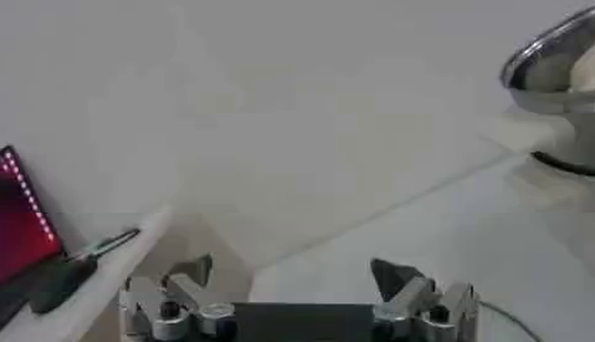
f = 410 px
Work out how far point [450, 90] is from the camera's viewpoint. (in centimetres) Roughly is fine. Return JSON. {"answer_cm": 70}
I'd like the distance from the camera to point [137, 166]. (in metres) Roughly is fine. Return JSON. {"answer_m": 0.76}
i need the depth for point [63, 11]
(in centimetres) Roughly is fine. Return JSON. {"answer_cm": 67}
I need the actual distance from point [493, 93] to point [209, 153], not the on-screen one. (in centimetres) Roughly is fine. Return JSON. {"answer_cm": 50}
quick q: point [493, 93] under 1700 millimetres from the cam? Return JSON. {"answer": true}
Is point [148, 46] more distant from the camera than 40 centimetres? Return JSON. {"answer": true}
